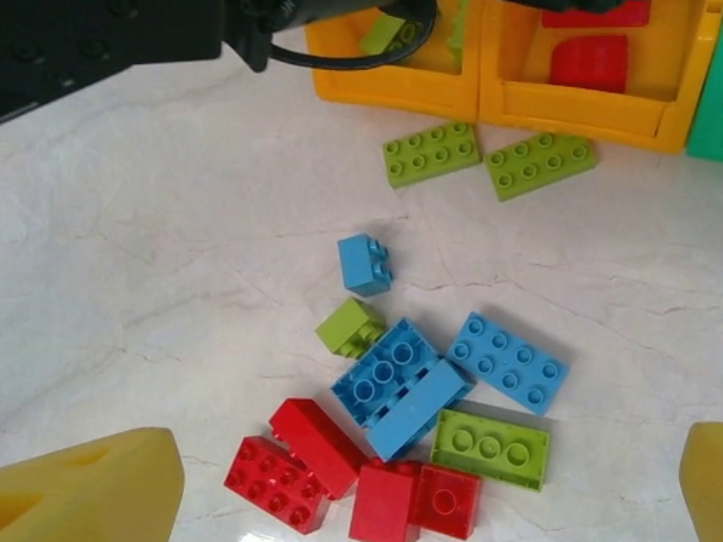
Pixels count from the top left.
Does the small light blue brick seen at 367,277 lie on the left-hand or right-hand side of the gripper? left
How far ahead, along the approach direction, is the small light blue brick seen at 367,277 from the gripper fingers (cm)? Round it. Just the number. 23
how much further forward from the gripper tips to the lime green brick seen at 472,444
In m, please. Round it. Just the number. 0.17
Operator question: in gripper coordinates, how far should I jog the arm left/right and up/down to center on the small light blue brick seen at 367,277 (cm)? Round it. left: 3 and down: 10
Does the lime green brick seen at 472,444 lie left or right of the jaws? right
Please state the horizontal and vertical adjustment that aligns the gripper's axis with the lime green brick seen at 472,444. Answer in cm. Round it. right: 3 and down: 17
